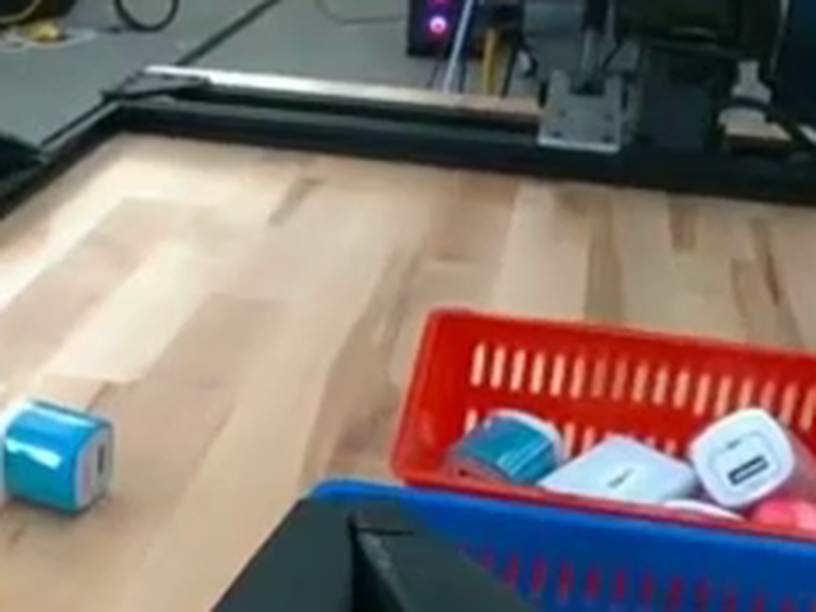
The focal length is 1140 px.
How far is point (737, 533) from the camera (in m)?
0.29
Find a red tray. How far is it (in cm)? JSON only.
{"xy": [600, 379], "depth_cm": 39.8}
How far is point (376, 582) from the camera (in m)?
0.09
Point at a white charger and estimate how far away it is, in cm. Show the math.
Position in the image: (758, 466)
Edge pixels: (696, 466), (807, 450)
Apparent size = sqrt((807 - 696)^2 + (466 - 450)^2) = 112 px
Physical size ≈ 3.4 cm
Depth = focal length * physical size / apparent size = 1140 * 3.4 / 112 = 34.6 cm
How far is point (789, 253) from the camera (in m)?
0.61
